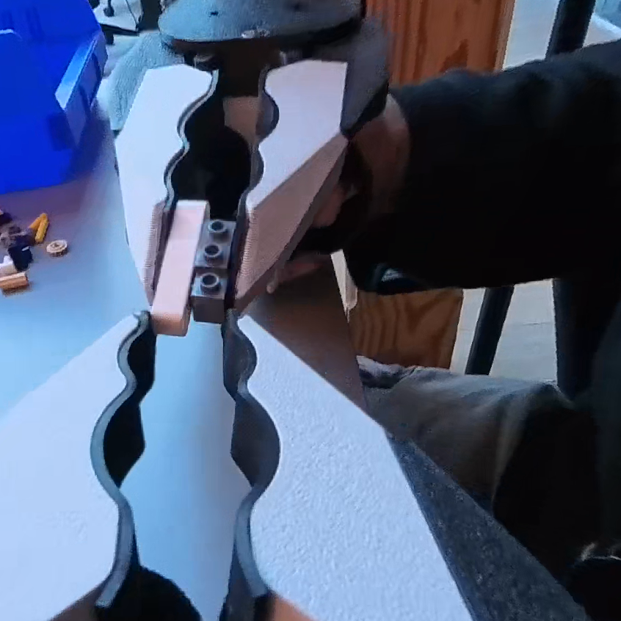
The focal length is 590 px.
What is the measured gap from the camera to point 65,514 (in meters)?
0.073

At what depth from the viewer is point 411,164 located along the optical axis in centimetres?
31.0

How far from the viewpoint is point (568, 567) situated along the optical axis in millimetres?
269

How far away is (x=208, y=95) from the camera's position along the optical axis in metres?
0.196

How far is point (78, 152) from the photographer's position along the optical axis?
45.4cm

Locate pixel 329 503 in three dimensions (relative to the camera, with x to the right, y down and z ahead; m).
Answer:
(0.002, 0.028, 0.083)

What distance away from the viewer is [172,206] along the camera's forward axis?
0.158m

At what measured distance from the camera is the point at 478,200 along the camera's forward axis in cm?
32.1

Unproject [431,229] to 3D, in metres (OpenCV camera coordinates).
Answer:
(0.056, -0.039, 0.325)

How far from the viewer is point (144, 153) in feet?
0.567

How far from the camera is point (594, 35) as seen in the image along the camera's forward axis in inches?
111.37
